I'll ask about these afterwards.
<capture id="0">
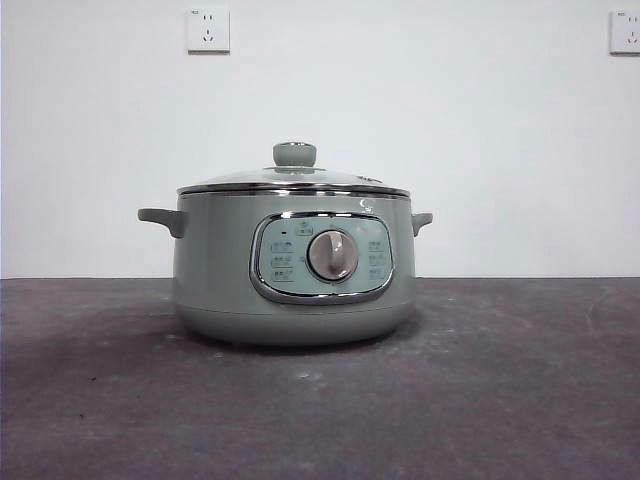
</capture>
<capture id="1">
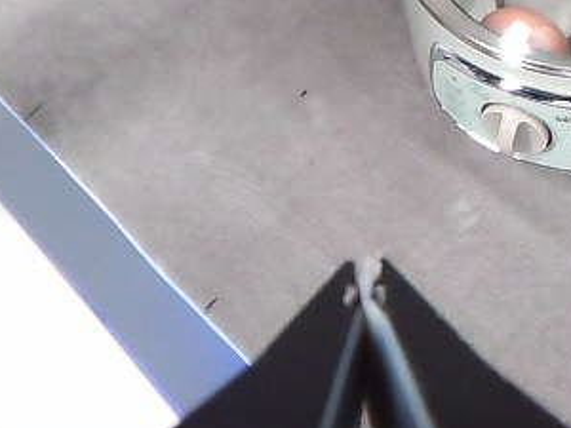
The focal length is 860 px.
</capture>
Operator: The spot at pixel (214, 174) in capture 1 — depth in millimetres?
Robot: 597
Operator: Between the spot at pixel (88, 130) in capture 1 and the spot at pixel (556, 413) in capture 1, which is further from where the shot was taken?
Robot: spot at pixel (88, 130) in capture 1
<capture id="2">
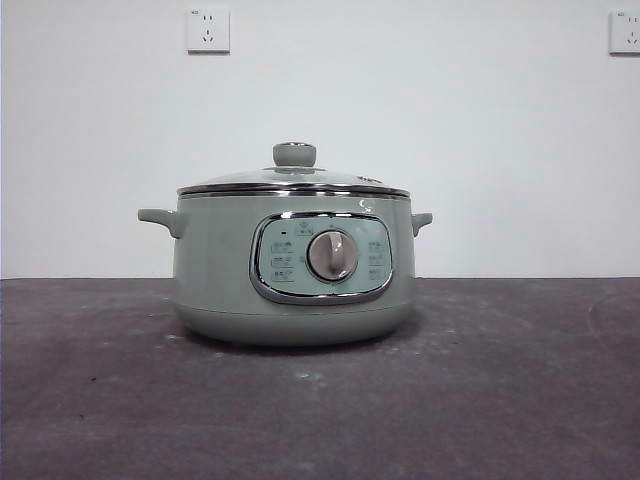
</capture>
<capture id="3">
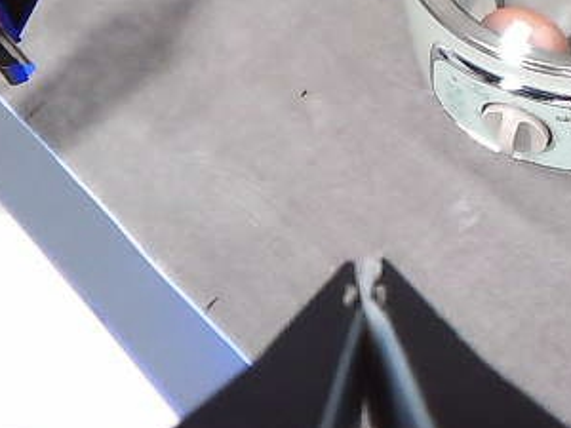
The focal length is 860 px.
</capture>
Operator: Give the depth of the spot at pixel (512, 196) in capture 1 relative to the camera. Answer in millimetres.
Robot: 527
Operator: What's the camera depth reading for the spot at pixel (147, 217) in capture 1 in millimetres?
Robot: 597
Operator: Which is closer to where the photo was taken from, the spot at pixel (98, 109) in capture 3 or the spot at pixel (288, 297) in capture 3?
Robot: spot at pixel (288, 297) in capture 3
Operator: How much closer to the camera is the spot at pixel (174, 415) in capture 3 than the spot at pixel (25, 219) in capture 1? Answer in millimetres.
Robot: 88
